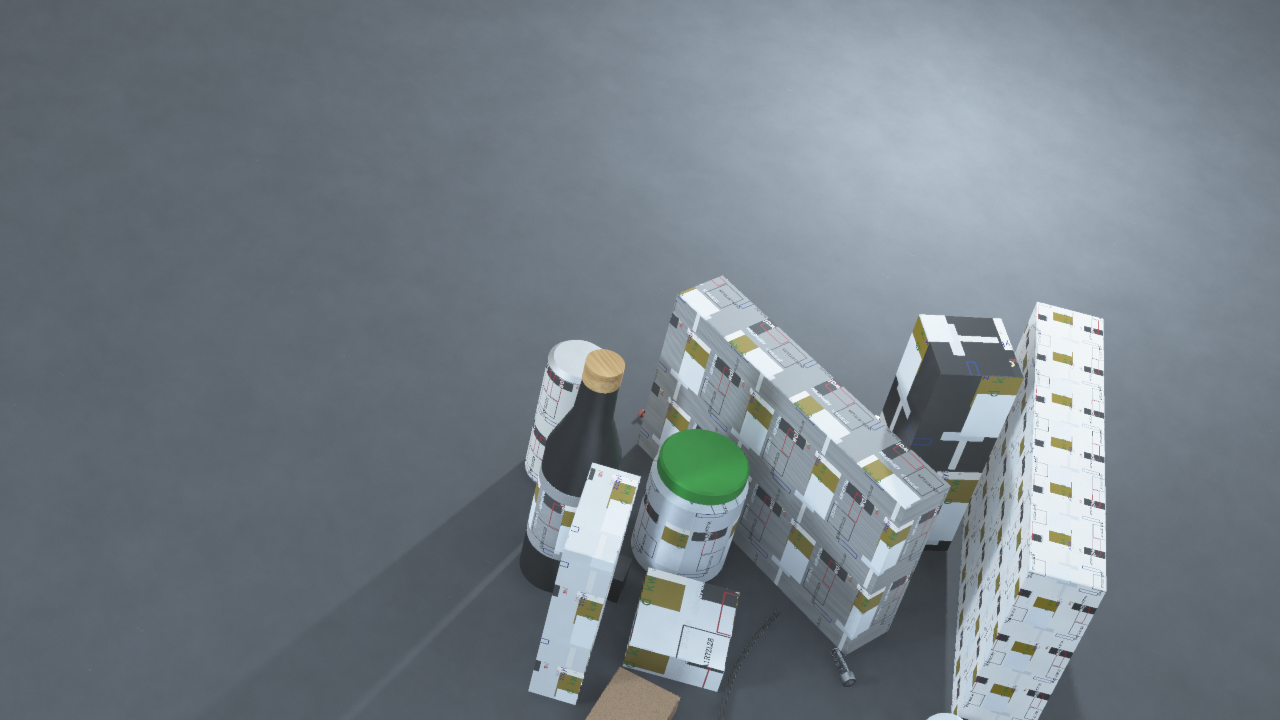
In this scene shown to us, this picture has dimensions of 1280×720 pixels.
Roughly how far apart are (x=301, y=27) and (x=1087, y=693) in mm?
1077

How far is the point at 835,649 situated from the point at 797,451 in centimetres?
16.8

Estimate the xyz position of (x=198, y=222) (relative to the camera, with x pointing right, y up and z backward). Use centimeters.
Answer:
(-41.3, 12.9, -186.6)

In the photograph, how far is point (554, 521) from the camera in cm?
156.5

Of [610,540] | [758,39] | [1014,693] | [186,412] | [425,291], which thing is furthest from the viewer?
[758,39]

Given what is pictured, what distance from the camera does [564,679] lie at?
1523mm

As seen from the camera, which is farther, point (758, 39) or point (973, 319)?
point (758, 39)

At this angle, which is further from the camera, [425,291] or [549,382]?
[425,291]

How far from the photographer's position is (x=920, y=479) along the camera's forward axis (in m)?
1.537

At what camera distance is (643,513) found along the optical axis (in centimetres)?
162.9

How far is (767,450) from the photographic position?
1620mm

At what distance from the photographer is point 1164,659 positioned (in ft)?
5.562

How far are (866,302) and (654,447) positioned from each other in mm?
337

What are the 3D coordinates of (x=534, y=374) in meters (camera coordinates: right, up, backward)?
(-0.095, -0.013, -1.803)

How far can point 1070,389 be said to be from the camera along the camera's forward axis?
1.618 metres

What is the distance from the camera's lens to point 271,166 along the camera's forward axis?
6.388 feet

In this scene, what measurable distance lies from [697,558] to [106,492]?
48.0cm
